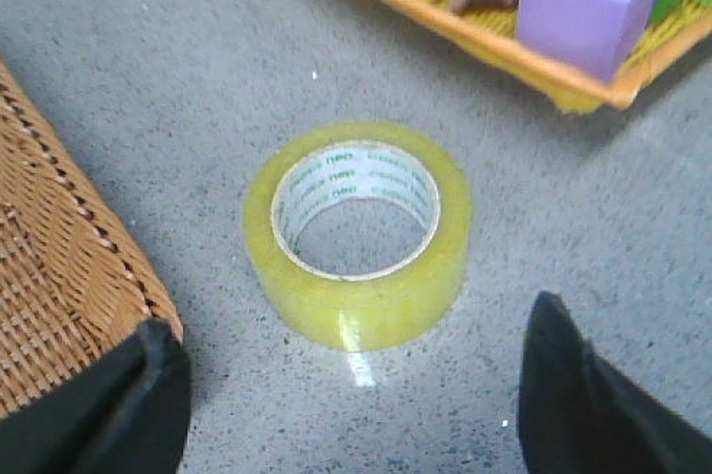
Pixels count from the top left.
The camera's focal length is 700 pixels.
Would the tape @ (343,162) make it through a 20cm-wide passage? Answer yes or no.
yes
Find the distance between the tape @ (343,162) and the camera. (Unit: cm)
37.4cm
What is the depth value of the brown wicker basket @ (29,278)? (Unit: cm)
36.9cm
